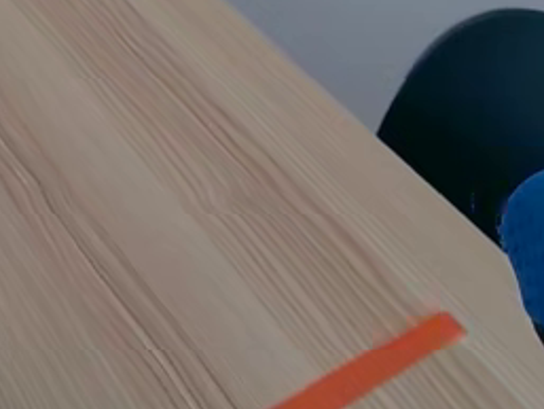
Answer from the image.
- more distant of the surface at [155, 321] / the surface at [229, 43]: The surface at [229, 43]
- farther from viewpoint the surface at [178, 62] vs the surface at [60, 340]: The surface at [178, 62]
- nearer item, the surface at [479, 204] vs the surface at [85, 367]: The surface at [85, 367]
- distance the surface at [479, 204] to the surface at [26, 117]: 0.32 meters
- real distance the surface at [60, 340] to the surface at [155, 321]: 0.05 meters
